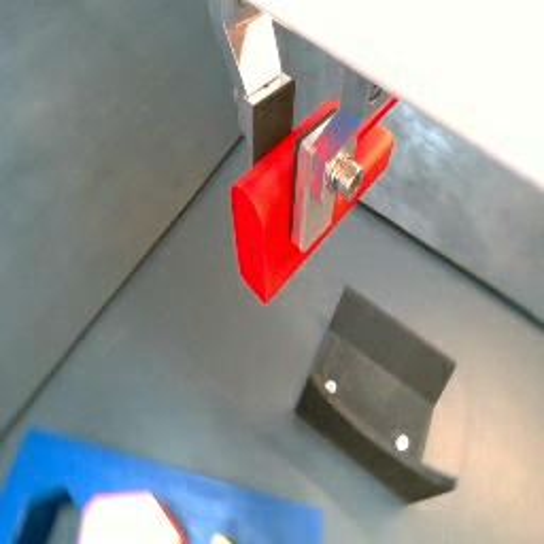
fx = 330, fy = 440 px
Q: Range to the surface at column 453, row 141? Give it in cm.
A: 40cm
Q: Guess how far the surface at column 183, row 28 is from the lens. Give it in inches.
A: 16in
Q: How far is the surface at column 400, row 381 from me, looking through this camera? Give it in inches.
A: 13in
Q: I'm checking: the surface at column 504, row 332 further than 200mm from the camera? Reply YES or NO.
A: YES
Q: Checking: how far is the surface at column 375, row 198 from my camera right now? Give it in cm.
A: 43cm
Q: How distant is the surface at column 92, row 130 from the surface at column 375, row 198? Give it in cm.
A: 33cm
